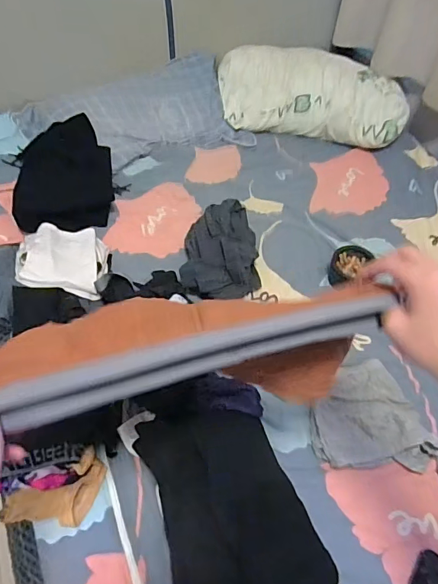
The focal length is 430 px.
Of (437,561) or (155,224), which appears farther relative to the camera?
(155,224)

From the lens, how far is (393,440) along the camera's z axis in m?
0.73

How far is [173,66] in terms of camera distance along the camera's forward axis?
1.29 m

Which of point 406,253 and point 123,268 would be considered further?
point 123,268

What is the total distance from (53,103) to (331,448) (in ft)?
3.66

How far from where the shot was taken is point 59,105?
46.35 inches

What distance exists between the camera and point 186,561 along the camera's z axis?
1.873 ft

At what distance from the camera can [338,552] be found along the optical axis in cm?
65.4

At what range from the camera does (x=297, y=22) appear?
1429mm

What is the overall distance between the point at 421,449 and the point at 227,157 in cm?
88.0

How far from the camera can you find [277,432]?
0.75m

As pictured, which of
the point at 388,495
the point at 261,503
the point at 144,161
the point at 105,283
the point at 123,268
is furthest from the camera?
the point at 144,161

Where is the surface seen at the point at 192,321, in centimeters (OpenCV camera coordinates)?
(-2.7, 3.1, 44.9)

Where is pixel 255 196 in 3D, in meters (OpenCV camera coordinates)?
(0.097, -0.254, 1.144)

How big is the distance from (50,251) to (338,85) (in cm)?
94.6

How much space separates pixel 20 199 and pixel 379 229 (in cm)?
86.7

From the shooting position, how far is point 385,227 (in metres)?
1.10

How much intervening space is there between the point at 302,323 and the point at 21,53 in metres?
1.13

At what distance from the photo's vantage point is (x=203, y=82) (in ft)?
4.25

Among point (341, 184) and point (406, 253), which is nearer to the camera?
point (406, 253)

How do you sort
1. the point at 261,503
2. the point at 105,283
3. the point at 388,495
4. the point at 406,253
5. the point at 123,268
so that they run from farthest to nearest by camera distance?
the point at 123,268
the point at 105,283
the point at 388,495
the point at 261,503
the point at 406,253

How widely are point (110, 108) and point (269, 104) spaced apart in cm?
45.7

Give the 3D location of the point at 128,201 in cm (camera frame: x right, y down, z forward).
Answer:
(-22.3, -22.4, 106.2)
